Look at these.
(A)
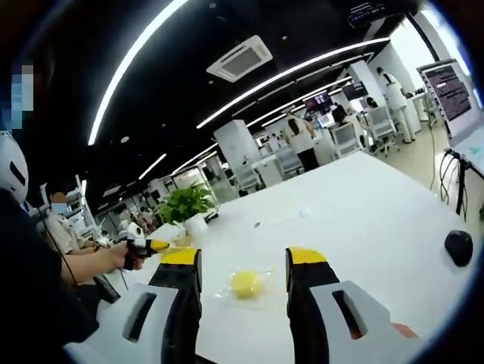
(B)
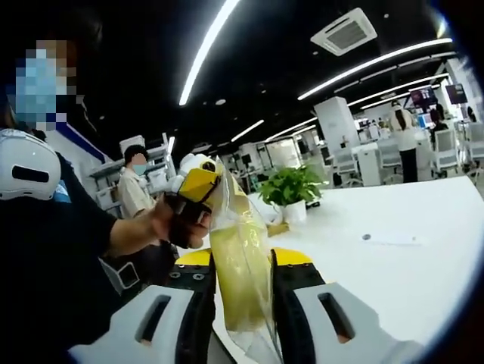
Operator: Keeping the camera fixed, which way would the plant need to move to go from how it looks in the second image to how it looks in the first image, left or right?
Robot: Left.
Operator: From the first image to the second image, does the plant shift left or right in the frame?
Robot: Right.
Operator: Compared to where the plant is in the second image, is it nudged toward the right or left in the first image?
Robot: Left.
